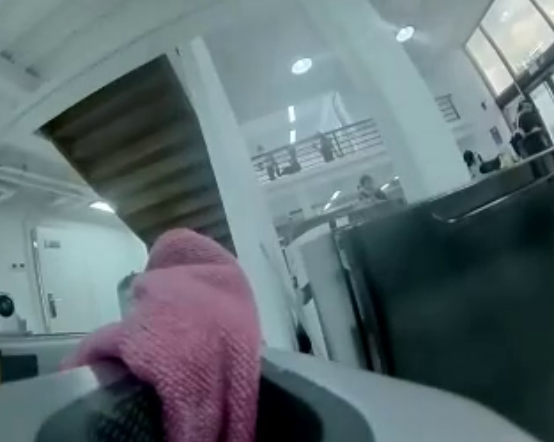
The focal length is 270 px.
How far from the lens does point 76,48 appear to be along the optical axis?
125.9 cm

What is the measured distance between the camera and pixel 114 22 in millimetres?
1237

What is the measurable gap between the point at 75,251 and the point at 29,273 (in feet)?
2.697

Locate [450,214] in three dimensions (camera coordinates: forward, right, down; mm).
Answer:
(204, 137, -4)

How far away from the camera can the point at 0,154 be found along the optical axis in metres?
1.560

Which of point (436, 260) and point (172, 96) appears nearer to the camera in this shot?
point (436, 260)

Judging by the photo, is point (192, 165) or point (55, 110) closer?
point (55, 110)

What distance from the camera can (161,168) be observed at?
2.391 meters

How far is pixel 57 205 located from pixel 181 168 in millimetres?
2176

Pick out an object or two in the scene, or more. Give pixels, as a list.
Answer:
- pink cloth [197,361]

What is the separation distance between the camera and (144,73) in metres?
1.621

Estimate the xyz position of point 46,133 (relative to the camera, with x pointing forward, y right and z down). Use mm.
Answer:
(1617, -1874, -744)

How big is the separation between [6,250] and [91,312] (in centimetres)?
153.0

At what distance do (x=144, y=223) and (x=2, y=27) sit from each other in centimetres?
230.6

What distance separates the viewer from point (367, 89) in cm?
128.6

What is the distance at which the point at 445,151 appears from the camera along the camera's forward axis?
3.561 ft

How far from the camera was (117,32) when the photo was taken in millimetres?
1237

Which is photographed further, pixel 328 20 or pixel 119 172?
pixel 119 172
